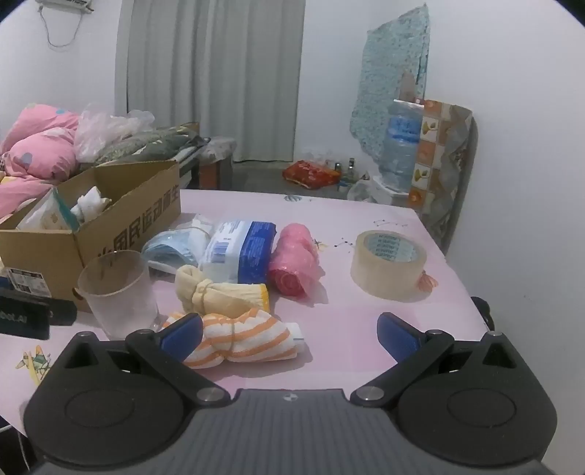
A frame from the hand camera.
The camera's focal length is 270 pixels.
(1) Find the distance between the counter located at 366,329 and the camera. (in millimetres) Leave out the unit.
Solution: 276
(2) What is the depth value of point 248,137? (in millimetres) Leave out the unit.
Solution: 2708
(3) In this photo, does the pink roll located at 294,258 lie less than 500 mm from the point the shot was taken from? Write 1 for yes and 0 for no.
Solution: 1
(4) what is distance of point 254,163 to the camera
(in millimetres) Leave out the unit.
Solution: 2693
(5) How far is the tape roll located at 388,263 from where the picture was taken? (in millimetres) Leave out the unit.
Solution: 304
(6) Please report the distance between the lens and point 135,322. (in millimetres) Leave out the unit.
Solution: 217
(7) How far from the camera would you say point 345,262 is? (in millimetres) Leave out the unit.
Solution: 387
